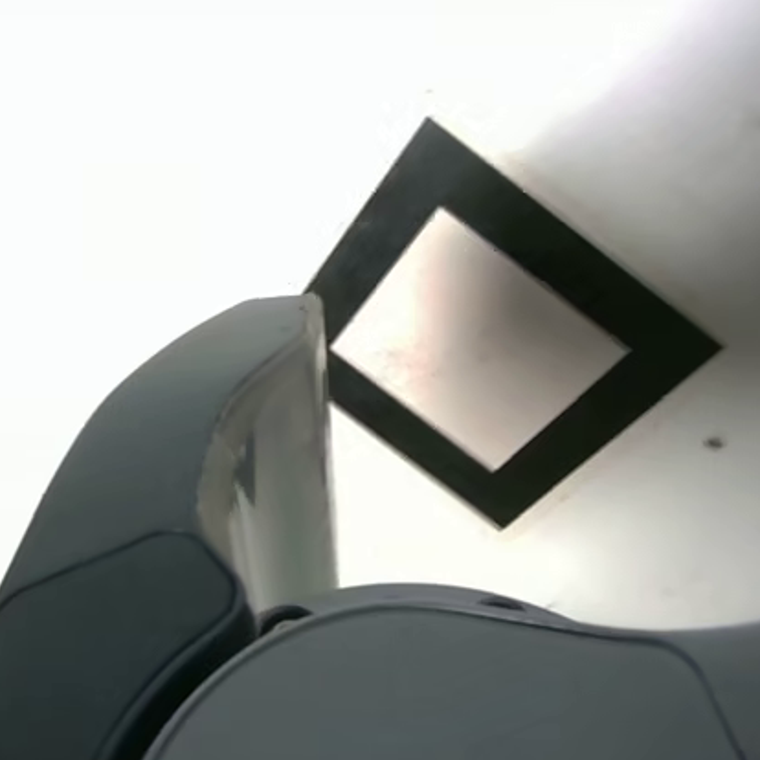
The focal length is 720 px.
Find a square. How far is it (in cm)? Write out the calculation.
Position in the image: (461, 336)
Edge pixels: (384, 277), (561, 411)
Span in pixels = √((561 − 384)² + (411 − 277)²) = 222 px
Real span ≈ 7.1 cm
Depth = focal length × real span ÷ span in pixels = 720 × 7.1 ÷ 222 = 23.0 cm
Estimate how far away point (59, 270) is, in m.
0.266
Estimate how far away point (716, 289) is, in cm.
19.6
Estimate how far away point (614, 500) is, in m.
0.237
